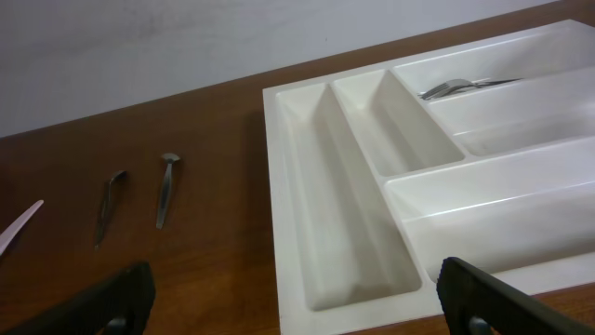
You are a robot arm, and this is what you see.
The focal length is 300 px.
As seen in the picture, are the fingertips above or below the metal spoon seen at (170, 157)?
below
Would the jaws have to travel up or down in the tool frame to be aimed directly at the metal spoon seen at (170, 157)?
down
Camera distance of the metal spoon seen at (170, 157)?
about 16.7 in
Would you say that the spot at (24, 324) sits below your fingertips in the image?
yes
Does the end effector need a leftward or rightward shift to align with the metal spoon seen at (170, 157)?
left
